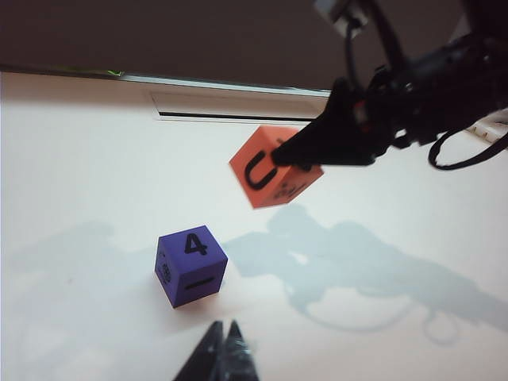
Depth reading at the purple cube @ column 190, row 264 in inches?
13.1 in
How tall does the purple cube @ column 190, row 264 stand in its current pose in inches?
2.0 in
